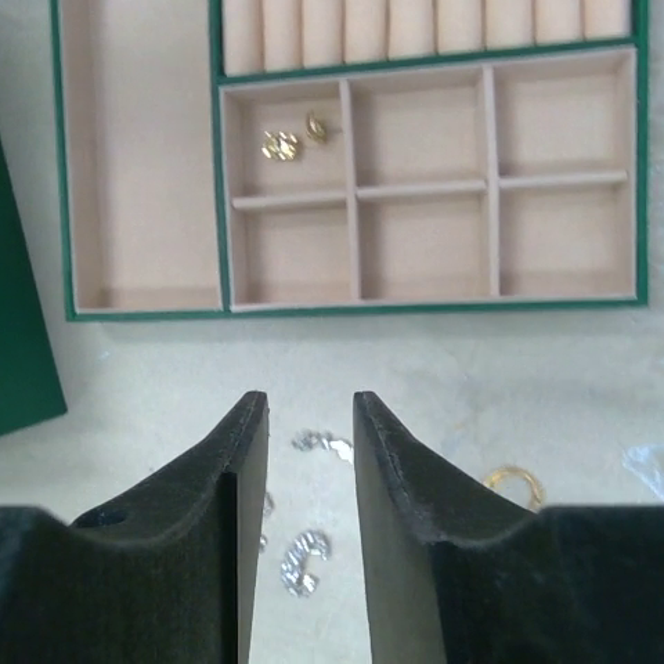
the tiny gold earring @ (281,144) forward offset from fingertips along the gripper's pointing direction (centimetres): 12
gripper lateral delta to the tiny gold earring @ (281,144) (centimetres): 1 left
